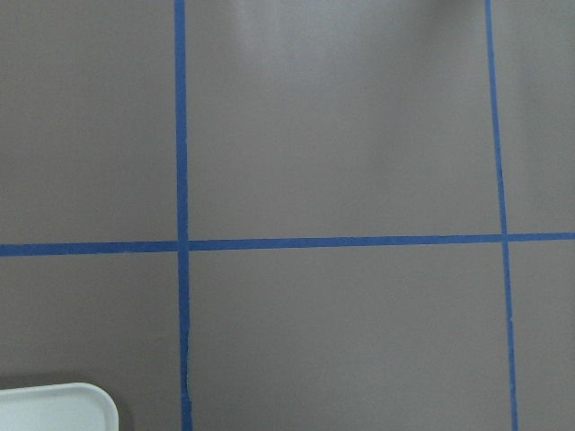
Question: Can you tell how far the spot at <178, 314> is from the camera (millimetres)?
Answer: 390 millimetres, roughly.

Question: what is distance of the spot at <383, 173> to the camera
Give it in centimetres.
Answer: The depth is 47.7 centimetres.

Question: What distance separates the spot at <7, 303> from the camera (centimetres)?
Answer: It's about 34.4 centimetres away.

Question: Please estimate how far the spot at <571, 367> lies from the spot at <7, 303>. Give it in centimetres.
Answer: 66.3 centimetres

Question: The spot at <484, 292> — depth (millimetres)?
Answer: Somewhere near 516 millimetres.

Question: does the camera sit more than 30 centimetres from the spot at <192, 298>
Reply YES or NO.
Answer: YES

